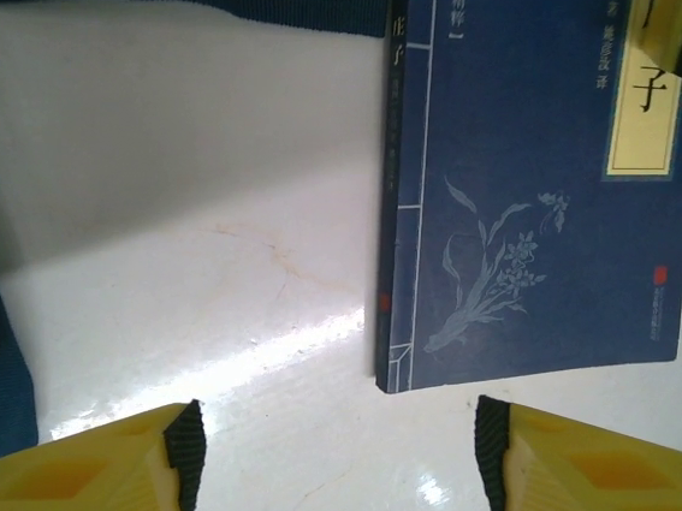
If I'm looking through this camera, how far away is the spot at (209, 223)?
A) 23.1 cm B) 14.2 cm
B) 14.2 cm
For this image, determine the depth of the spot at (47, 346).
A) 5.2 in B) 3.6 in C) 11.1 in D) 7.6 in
A) 5.2 in
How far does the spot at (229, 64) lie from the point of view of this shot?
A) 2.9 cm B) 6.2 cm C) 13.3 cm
C) 13.3 cm
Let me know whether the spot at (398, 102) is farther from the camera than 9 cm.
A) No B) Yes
B) Yes
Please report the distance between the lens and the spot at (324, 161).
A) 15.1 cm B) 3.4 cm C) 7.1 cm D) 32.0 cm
A) 15.1 cm
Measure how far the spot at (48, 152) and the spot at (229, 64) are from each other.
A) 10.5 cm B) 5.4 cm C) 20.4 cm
B) 5.4 cm
